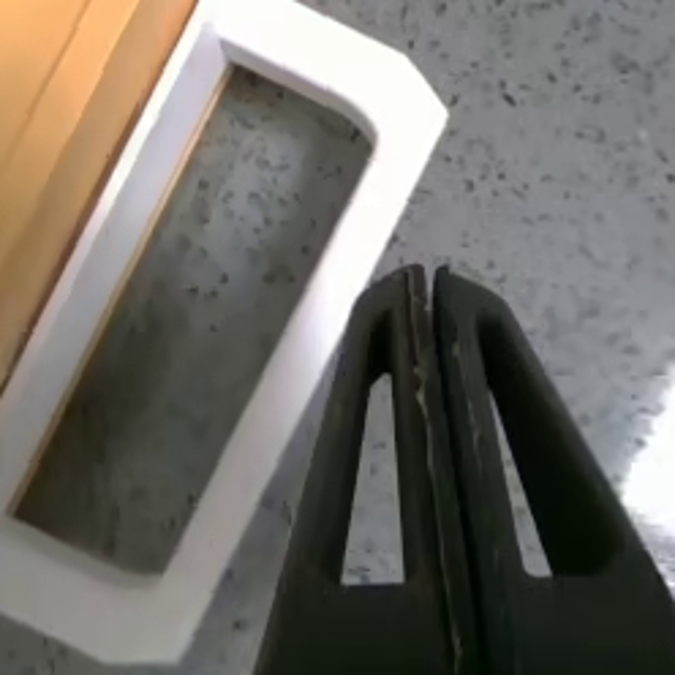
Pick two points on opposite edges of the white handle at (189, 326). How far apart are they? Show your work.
Real span ≈ 14.3 cm
Edge pixels: (40, 629), (339, 24)
Apparent span = √((339 − 40)² + (629 − 24)²) = 675 px
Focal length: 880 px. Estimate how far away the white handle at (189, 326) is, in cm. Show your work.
Depth = focal length × real span / apparent span = 880 × 14.3 / 675 = 18.6 cm
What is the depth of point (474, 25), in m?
0.23
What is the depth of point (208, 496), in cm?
19.0
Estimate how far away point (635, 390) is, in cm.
22.7
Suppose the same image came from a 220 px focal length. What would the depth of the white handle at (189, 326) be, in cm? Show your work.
Depth = focal length × real span / apparent span = 220 × 14.3 / 675 = 4.7 cm
